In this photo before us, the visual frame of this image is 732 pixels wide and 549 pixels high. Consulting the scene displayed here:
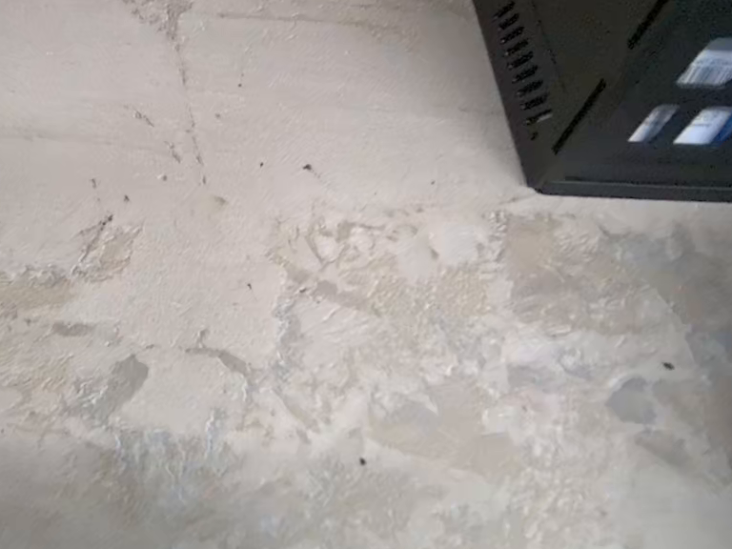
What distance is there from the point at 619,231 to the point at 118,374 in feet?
0.538

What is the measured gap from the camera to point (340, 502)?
0.544 feet

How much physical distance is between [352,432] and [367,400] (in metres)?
0.010

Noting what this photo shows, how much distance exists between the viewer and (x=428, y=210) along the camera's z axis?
0.227 meters

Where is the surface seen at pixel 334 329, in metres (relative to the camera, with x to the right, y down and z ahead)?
(-0.011, 0.015, 0.193)

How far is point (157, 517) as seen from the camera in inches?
5.89

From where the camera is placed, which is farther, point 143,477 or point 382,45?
point 382,45

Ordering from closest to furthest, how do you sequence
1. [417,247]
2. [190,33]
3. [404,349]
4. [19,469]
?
[19,469]
[404,349]
[417,247]
[190,33]

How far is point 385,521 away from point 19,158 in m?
0.157

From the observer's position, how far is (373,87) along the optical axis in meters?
0.254

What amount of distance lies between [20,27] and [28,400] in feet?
0.507

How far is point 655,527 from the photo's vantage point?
186mm

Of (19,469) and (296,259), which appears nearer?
(19,469)

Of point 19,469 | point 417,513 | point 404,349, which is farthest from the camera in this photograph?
point 404,349

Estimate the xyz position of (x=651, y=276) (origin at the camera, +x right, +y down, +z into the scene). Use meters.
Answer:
(0.080, 0.002, 0.232)

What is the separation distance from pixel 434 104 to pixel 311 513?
151 mm

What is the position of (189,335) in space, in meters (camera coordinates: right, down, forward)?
(-0.051, 0.016, 0.179)

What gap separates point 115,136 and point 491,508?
0.158 m

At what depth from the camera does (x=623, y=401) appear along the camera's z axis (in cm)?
20.4

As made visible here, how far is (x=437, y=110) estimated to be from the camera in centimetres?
25.5

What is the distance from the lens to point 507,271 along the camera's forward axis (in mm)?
220

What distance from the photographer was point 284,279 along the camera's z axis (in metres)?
0.198

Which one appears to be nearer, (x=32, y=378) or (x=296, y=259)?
(x=32, y=378)
